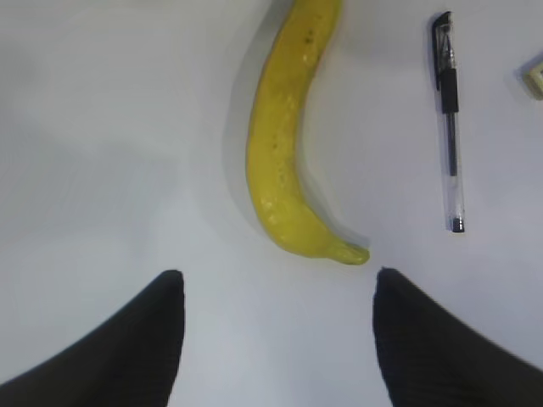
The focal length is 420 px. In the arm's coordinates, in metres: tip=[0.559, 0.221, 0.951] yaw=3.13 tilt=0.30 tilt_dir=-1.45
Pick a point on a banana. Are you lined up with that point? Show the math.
Banana: at (291, 224)
Going straight down, the gripper lands at: (285, 222)
Offset right in the picture ≈ 0.004 m
Offset up in the picture ≈ -0.001 m
Picture right, in the arm's axes = (cos(yaw), sin(yaw)) = (cos(3.13), sin(3.13)) = (-1.000, 0.012)
Picture up, in the arm's axes = (-sin(yaw), cos(yaw)) = (-0.012, -1.000)
Move = offset right * picture right + offset up * picture up = 0.004 * (-1.000, 0.012) + (-0.001) * (-0.012, -1.000) = (-0.004, 0.001) m
New position = tip + move = (0.559, 0.221) + (-0.004, 0.001) = (0.555, 0.222) m
Length of the move = sqrt((-0.004)^2 + 0.001^2) = 0.004 m
Lined up (within 0.02 m)? 0.004 < 0.02, so yes
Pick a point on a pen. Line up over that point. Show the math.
Pen: at (442, 29)
Going straight down, the gripper lands at: (285, 222)
Offset right in the picture ≈ 0.106 m
Offset up in the picture ≈ 0.131 m
Picture right, in the arm's axes = (cos(yaw), sin(yaw)) = (cos(3.13), sin(3.13)) = (-1.000, 0.012)
Picture up, in the arm's axes = (-sin(yaw), cos(yaw)) = (-0.012, -1.000)
Move = offset right * picture right + offset up * picture up = 0.106 * (-1.000, 0.012) + 0.131 * (-0.012, -1.000) = (-0.108, -0.130) m
New position = tip + move = (0.559, 0.221) + (-0.108, -0.130) = (0.451, 0.091) m
Length of the move = sqrt((-0.108)^2 + (-0.130)^2) = 0.169 m
Lined up to begin with (within 0.02 m)? 0.169 >= 0.02, so no
